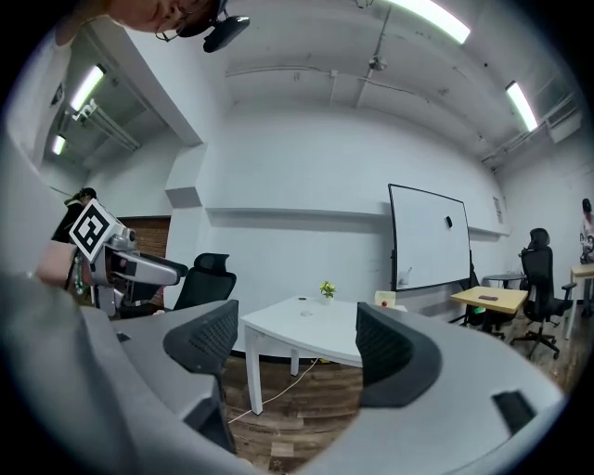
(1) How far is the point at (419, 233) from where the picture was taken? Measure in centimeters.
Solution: 102.6 centimeters
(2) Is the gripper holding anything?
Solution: No, there is nothing between the gripper's two dark fingers.
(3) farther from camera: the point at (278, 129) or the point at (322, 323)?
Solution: the point at (278, 129)
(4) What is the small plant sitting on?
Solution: The small plant is on the white table.
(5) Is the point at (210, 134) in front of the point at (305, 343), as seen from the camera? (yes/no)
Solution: no
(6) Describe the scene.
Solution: This is a fisheye view of a room with pale walls, a wood-look floor and ceiling lights. A white table with a small plant stands in the middle, with black office chairs, a whiteboard and a light wooden-topped table around it. A robot arm with a black-and-white marker is on the left, and part of a person's face shows at the top.
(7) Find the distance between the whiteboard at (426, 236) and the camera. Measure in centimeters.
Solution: 102.3 centimeters
